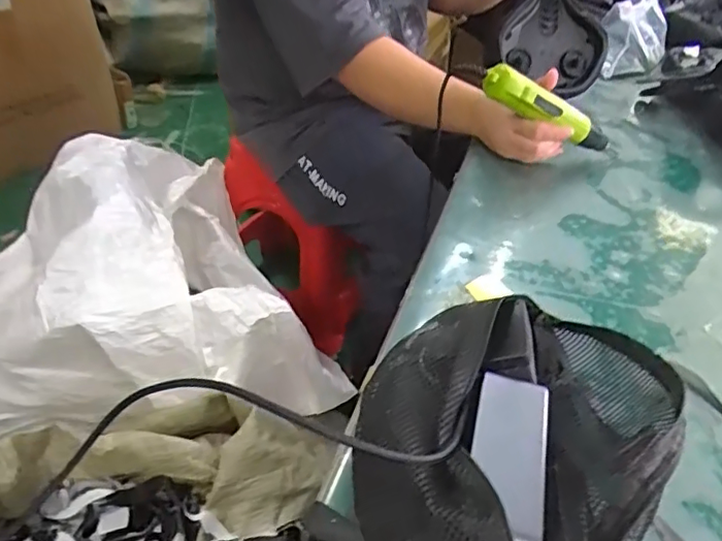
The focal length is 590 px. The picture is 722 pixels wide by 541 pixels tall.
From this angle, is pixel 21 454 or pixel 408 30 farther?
pixel 408 30

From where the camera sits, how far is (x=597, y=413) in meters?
0.45

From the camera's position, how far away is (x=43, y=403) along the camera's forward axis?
1030mm

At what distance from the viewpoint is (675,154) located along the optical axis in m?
0.91

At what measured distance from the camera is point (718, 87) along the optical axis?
973 mm

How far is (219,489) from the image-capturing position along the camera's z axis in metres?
0.70

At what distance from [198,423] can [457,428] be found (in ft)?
1.75

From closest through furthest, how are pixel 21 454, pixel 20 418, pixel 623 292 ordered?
1. pixel 623 292
2. pixel 21 454
3. pixel 20 418

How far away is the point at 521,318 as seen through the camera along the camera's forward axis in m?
0.46

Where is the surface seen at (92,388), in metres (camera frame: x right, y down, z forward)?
(-0.461, 0.203, 1.004)

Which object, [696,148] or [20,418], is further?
[20,418]

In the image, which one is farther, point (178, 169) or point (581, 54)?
point (178, 169)

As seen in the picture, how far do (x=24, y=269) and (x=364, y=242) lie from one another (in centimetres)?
69.5

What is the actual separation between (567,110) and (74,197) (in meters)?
0.88

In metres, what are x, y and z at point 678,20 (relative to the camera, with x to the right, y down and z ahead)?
(0.771, -0.608, 1.424)

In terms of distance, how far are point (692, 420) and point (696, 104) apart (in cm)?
73.6

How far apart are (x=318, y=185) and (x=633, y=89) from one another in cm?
61.9

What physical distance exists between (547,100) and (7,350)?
2.907 ft

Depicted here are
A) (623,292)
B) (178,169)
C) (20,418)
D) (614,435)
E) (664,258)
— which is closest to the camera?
(614,435)

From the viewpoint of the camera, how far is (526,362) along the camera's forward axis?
426 mm

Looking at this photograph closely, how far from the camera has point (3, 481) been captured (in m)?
0.74

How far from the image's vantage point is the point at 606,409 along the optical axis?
44.4 centimetres

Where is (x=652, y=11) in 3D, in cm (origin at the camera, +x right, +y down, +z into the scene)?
(62.2, -55.1, 125.0)
